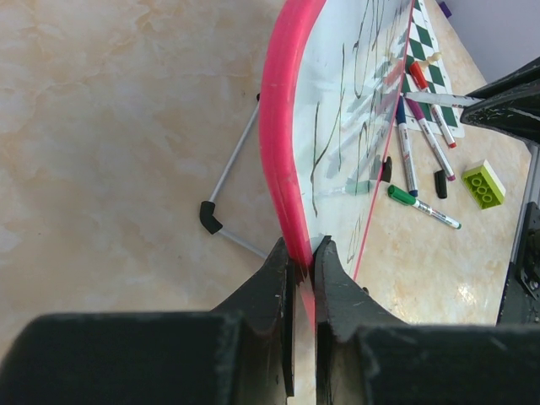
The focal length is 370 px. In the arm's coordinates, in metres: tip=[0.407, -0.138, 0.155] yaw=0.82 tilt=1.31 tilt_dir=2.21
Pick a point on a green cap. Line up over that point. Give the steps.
Green cap: at (397, 194)
Going straight down, the gripper lands at: (191, 292)
Offset right in the image ≈ 0.232 m
Offset up in the image ≈ 0.135 m
Image right, in the arm's axes = (cos(yaw), sin(yaw)) = (cos(0.82), sin(0.82)) = (0.682, 0.731)
Image up, in the arm's axes = (-sin(yaw), cos(yaw)) = (-0.731, 0.682)
Move = offset right * image right + offset up * image up = 0.232 * (0.682, 0.731) + 0.135 * (-0.731, 0.682) = (0.060, 0.262) m
Target = tip + move = (0.407, -0.138) + (0.060, 0.262) = (0.467, 0.124) m
Length of the move = sqrt(0.060^2 + 0.262^2) = 0.269 m
Lined up before moving (within 0.02 m)? 0.269 >= 0.02, so no
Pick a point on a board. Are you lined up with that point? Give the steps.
Board: at (332, 73)
Going straight down, the gripper lands at: (191, 292)
Offset right in the image ≈ -0.025 m, after correcting for the viewing angle (in raw pixels, the point is right of the landing spot)
Offset up in the image ≈ 0.040 m
Image right, in the arm's axes = (cos(yaw), sin(yaw)) = (cos(0.82), sin(0.82)) = (0.682, 0.731)
Image up, in the arm's axes = (-sin(yaw), cos(yaw)) = (-0.731, 0.682)
Move = offset right * image right + offset up * image up = -0.025 * (0.682, 0.731) + 0.040 * (-0.731, 0.682) = (-0.046, 0.009) m
Target = tip + move = (0.407, -0.138) + (-0.046, 0.009) = (0.361, -0.129) m
Length of the move = sqrt((-0.046)^2 + 0.009^2) = 0.047 m
Lined up (within 0.02 m)? 0.047 >= 0.02, so no
